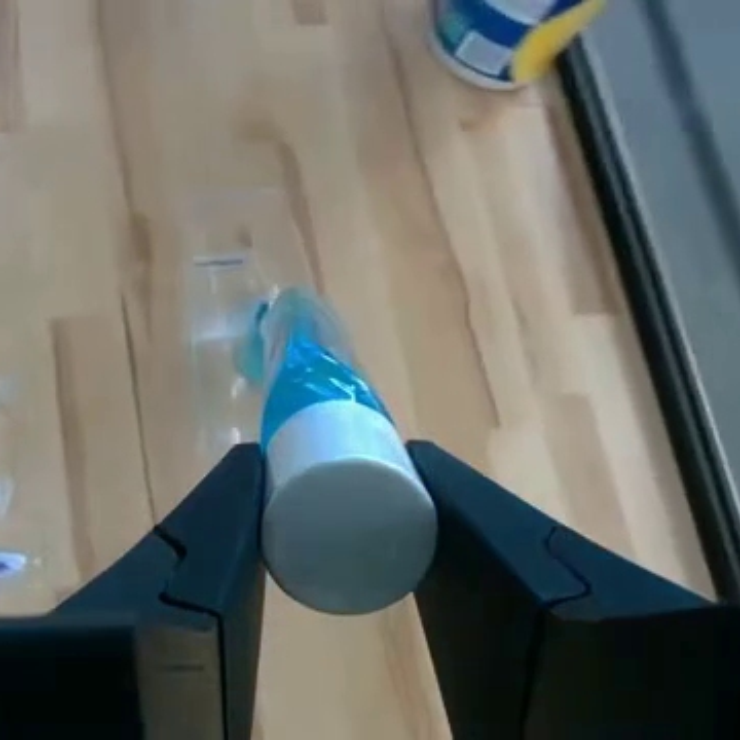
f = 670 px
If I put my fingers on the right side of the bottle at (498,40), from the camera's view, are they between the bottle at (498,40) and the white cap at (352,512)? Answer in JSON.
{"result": "no"}
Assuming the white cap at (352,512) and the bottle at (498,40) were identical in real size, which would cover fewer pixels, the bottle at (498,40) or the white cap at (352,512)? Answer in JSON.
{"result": "the bottle"}
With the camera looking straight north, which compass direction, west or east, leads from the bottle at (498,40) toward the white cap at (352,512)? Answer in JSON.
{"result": "west"}
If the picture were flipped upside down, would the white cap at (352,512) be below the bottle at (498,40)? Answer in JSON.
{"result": "no"}
